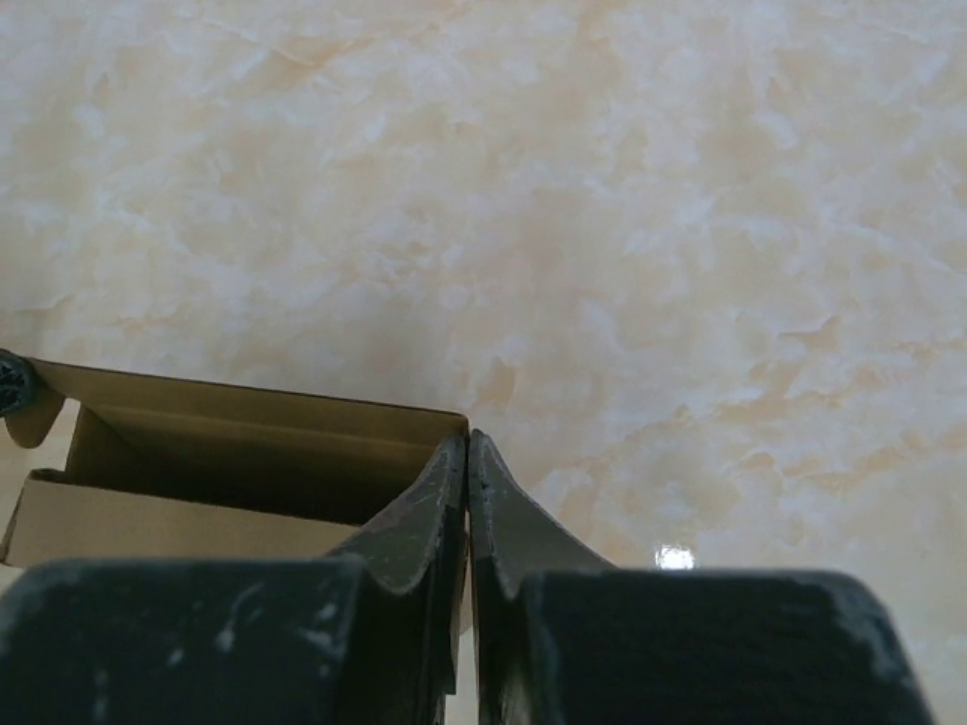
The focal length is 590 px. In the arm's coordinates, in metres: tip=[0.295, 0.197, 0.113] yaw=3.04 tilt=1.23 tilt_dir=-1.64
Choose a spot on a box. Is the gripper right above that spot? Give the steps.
Box: at (183, 467)
Going straight down, the gripper lands at: (489, 500)
Offset right in the image ~ -0.108 m
Offset up in the image ~ 0.007 m
Image right, in the arm's axes = (cos(yaw), sin(yaw)) = (cos(3.04), sin(3.04)) = (-0.995, 0.101)
Image up, in the arm's axes = (-sin(yaw), cos(yaw)) = (-0.101, -0.995)
Move = offset right * image right + offset up * image up = -0.108 * (-0.995, 0.101) + 0.007 * (-0.101, -0.995) = (0.107, -0.018) m
Goal = tip + move = (0.295, 0.197) + (0.107, -0.018) = (0.402, 0.179) m
Distance to move = sqrt(0.107**2 + (-0.018)**2) = 0.109 m
Lined up (within 0.02 m)? 0.109 >= 0.02, so no
